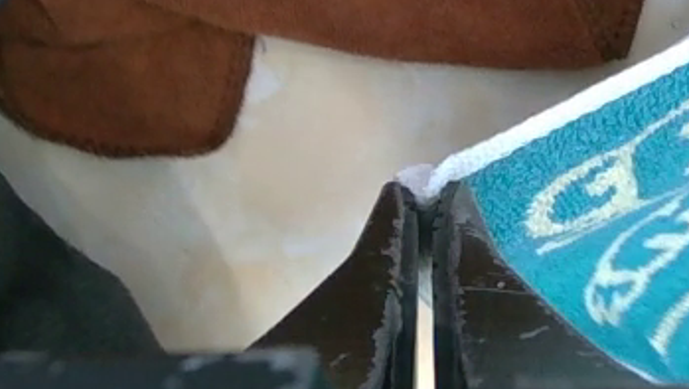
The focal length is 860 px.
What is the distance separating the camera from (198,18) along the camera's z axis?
236 millimetres

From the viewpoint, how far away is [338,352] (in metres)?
0.082

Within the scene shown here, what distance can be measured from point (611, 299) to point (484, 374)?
0.179 meters

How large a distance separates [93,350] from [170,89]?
84 mm

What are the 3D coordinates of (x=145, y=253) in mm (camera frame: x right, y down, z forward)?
(-58, 17, 263)

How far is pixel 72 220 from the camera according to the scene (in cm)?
26.5

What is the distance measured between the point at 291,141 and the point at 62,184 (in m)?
0.069

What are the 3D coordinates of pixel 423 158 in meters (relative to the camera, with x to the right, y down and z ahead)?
(0.024, -0.011, 0.257)

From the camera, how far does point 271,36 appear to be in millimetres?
244

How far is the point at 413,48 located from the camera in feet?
0.820

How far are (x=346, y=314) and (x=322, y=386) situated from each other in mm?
56

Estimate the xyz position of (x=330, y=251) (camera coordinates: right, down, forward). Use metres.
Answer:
(-0.003, 0.016, 0.259)

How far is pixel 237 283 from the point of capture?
10.29 inches

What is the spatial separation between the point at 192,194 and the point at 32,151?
1.96 inches

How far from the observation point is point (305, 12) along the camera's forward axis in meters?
0.239

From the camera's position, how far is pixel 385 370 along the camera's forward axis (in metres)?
0.076

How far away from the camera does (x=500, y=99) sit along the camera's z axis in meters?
0.255
